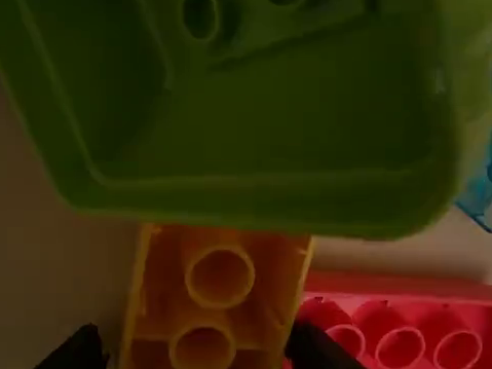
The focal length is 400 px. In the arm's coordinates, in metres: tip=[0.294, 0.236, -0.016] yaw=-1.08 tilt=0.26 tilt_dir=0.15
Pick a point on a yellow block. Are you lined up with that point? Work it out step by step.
Yellow block: pixel (203, 352)
Going straight down, the gripper lands at: (198, 343)
Error right in the image ≈ -0.001 m
Error up in the image ≈ 0.007 m, after correcting for the viewing angle (in raw pixels, the point is below the landing spot)
Image right, in the arm's axes = (cos(yaw), sin(yaw)) = (cos(-1.08), sin(-1.08)) = (0.471, -0.882)
Image up, in the arm's axes = (-sin(yaw), cos(yaw)) = (0.882, 0.471)
Move = error right × image right + error up × image up = -0.001 × (0.471, -0.882) + 0.007 × (0.882, 0.471) = (0.006, 0.004) m
Goal = tip + move = (0.294, 0.236) + (0.006, 0.004) = (0.300, 0.240) m
Distance to move = √(0.006² + 0.004²) = 0.007 m
Lined up (within 0.02 m)? 0.007 < 0.02, so yes
